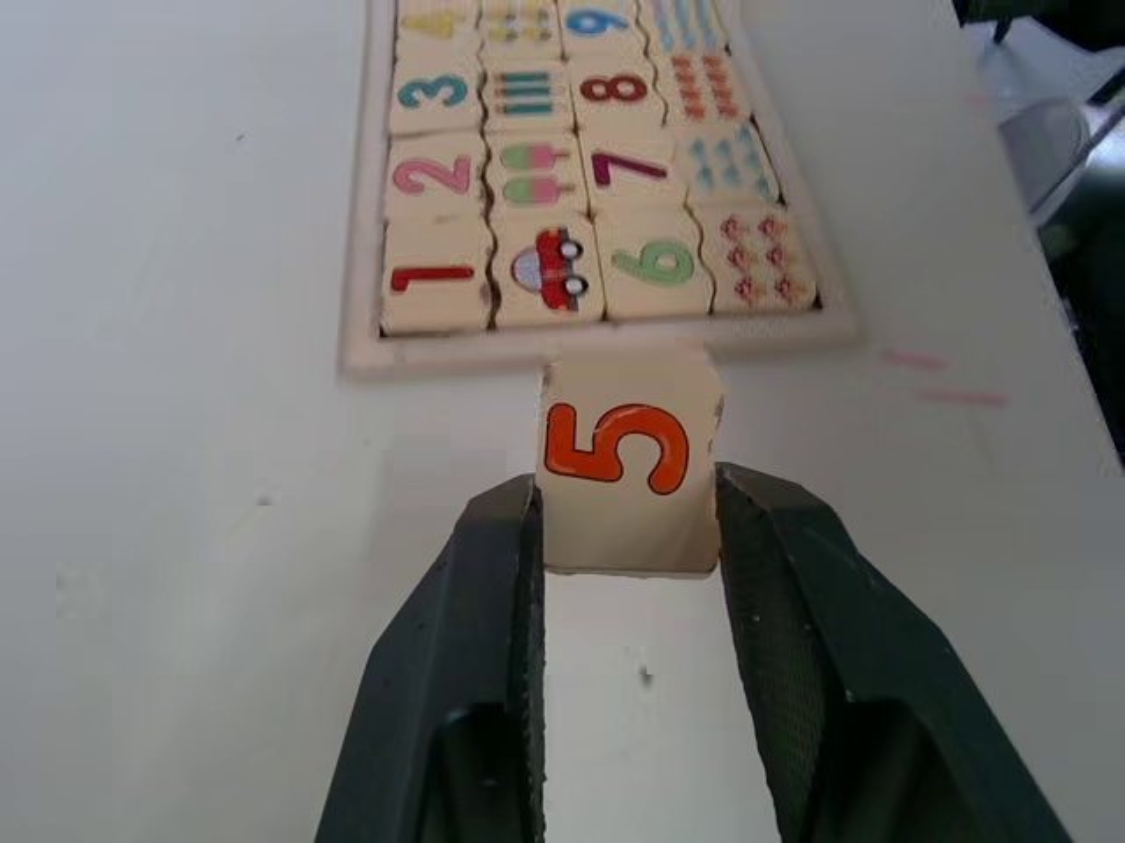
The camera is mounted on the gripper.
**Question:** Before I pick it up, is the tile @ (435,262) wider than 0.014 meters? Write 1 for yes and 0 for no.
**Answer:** 1

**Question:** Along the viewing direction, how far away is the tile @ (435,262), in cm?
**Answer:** 17.8

